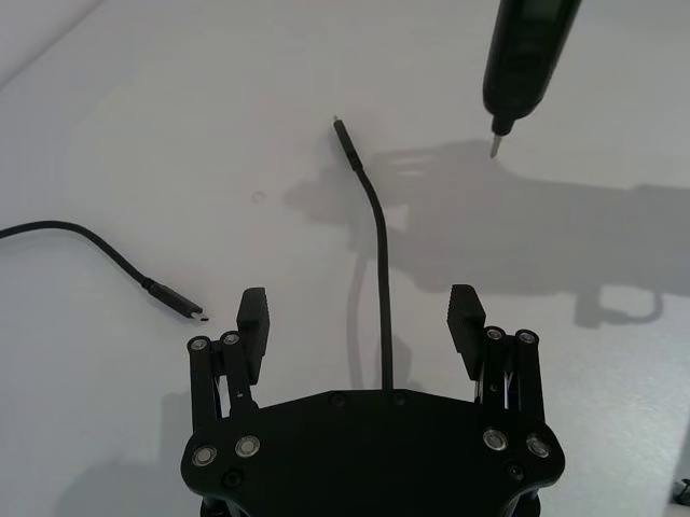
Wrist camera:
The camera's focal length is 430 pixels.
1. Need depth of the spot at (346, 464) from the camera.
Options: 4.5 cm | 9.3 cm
9.3 cm
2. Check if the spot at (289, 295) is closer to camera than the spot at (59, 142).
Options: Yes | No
Yes
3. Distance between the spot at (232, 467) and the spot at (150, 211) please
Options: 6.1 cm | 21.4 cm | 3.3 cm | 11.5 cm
21.4 cm
